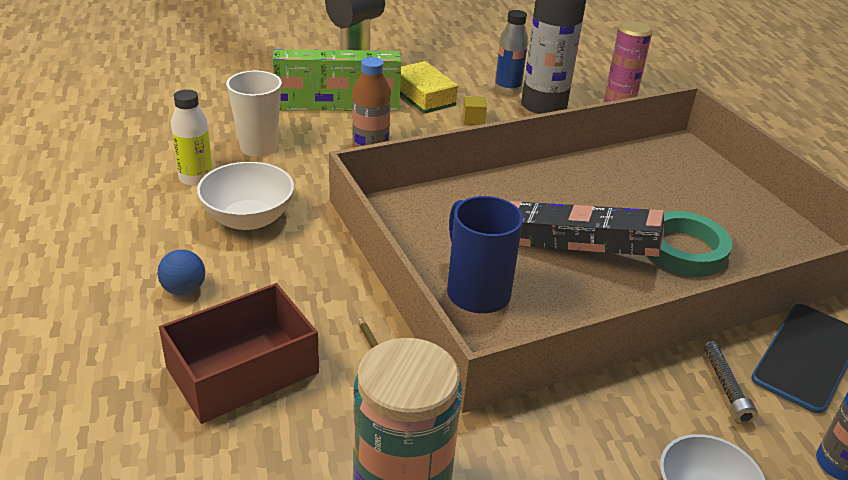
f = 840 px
The physical width of the bin comes out to 14 centimetres.
As the crow flies, the bin located at (235, 342) to the sponge located at (427, 87) is 59 centimetres.
From the viewpoint of this photo, the sponge located at (427, 87) is 133 centimetres away.
